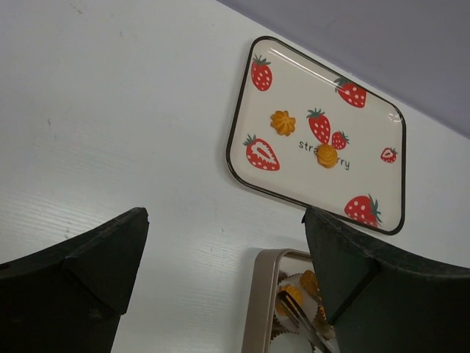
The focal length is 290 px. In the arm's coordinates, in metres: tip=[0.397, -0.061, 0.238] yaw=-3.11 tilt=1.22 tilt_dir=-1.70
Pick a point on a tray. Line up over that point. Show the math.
Tray: at (316, 140)
Going straight down, the gripper lands at: (157, 244)
Gap right in the image: about 0.244 m
Gap up in the image: about 0.178 m
Image right, in the arm's axes = (cos(yaw), sin(yaw)) = (cos(-3.11), sin(-3.11)) = (-1.000, -0.032)
Image up, in the arm's axes = (-sin(yaw), cos(yaw)) = (0.032, -1.000)
Move = gap right * image right + gap up * image up = 0.244 * (-1.000, -0.032) + 0.178 * (0.032, -1.000) = (-0.238, -0.186) m
Target = tip + move = (0.397, -0.061) + (-0.238, -0.186) = (0.159, -0.247) m
Length of the move = sqrt((-0.238)^2 + (-0.186)^2) = 0.302 m
Lined up to begin with (within 0.02 m)? 0.302 >= 0.02, so no
